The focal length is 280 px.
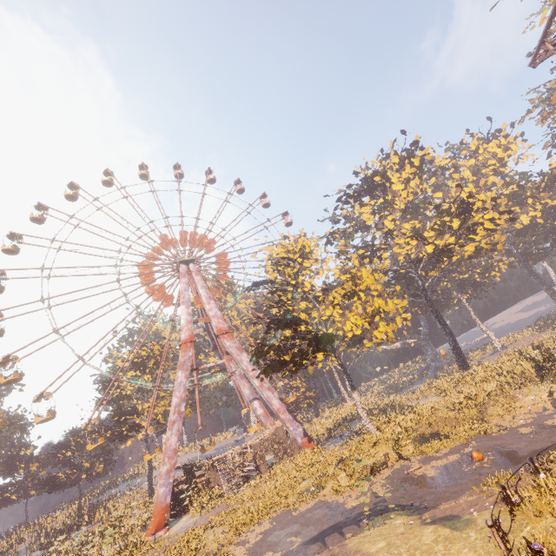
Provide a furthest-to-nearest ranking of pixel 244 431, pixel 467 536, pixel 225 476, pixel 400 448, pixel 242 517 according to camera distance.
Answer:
pixel 244 431
pixel 225 476
pixel 400 448
pixel 242 517
pixel 467 536

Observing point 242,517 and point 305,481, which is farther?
point 305,481

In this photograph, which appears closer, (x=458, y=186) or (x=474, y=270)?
(x=458, y=186)

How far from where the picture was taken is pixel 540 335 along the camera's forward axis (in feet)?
149

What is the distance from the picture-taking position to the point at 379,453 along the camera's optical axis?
64.5 ft

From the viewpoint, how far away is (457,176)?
27547mm

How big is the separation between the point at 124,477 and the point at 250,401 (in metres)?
40.8

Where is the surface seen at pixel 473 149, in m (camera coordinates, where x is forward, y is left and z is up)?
(48.31, -34.05, 22.27)

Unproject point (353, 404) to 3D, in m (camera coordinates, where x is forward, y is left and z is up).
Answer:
(55.91, -15.11, -25.42)

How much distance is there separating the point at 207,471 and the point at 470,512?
24739mm

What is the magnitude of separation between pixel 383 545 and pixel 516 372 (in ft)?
65.8

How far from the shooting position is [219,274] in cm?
4203

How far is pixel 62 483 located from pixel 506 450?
50.7 metres

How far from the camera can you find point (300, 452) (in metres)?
30.7

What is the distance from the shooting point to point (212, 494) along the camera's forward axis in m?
24.0

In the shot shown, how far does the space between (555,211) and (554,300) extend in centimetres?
1508

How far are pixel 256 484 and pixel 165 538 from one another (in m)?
8.01

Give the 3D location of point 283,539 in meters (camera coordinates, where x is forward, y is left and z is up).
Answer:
(14.17, -0.29, -13.35)

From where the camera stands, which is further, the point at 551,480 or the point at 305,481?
the point at 305,481

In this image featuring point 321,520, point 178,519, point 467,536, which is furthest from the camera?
point 178,519

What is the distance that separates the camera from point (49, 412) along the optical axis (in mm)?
27438

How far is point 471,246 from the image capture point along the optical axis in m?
31.0

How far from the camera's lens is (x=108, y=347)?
240 ft
